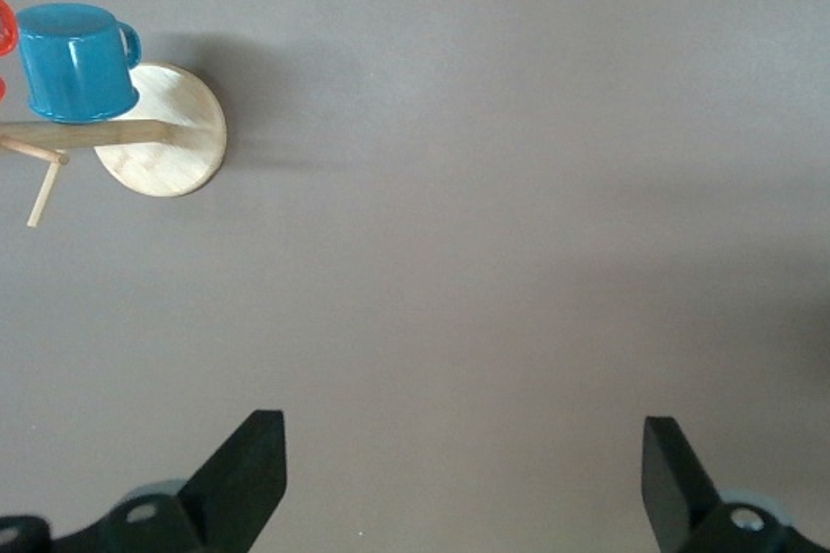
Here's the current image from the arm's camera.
How far do the fingertips need to slide left or right to match up with the blue cup near (77, 52)? Give it in centimeters. Leave out the unit. Count right as positive.
Answer: -29.8
How much farther forward along the gripper's axis is the blue cup near (77, 52) than the fingertips? Give it in centimeters. Leave out the unit.
Answer: 28.7
image from the wrist: is it up or down to get on the blue cup near (77, 52)
Answer: up
